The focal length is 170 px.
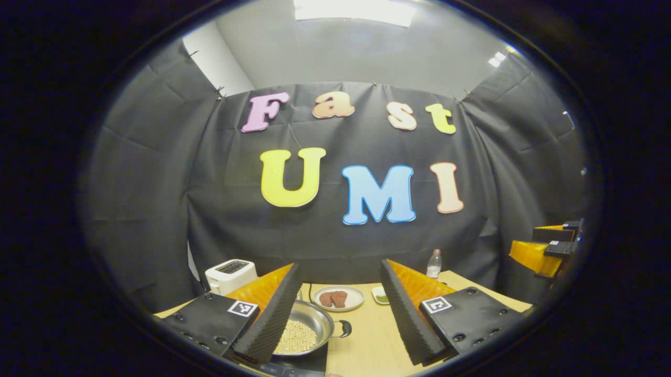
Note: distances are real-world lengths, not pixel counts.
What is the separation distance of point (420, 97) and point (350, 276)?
144.3 centimetres

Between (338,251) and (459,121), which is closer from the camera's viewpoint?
(338,251)

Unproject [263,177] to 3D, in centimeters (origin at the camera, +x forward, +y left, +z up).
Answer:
(83.7, 38.3, 8.0)

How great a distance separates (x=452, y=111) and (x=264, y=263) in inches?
69.78

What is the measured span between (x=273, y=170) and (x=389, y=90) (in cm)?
100.7

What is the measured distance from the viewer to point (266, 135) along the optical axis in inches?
34.88

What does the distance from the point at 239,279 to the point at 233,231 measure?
0.39 meters

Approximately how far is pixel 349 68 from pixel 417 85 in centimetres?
106.2

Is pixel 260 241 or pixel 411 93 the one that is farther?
pixel 411 93

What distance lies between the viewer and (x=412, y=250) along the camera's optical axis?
778 millimetres

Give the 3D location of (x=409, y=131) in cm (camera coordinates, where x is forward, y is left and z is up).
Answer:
(90.6, -45.4, 41.5)

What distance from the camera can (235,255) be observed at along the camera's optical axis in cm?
76.5

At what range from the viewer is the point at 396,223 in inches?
31.76

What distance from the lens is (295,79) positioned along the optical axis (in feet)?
6.55

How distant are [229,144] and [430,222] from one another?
1.30m

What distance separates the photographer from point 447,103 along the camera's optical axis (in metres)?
0.98

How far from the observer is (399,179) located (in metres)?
0.85

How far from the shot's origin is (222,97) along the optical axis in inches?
37.90

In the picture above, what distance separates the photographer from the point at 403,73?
1673mm

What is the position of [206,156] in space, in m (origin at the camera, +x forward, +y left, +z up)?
(0.835, 0.843, 0.256)

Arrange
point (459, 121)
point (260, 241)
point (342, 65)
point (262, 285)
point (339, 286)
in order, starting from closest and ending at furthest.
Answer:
point (262, 285), point (339, 286), point (260, 241), point (459, 121), point (342, 65)

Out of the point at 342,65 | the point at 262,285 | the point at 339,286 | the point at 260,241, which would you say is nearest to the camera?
the point at 262,285

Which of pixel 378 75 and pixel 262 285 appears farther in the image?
pixel 378 75
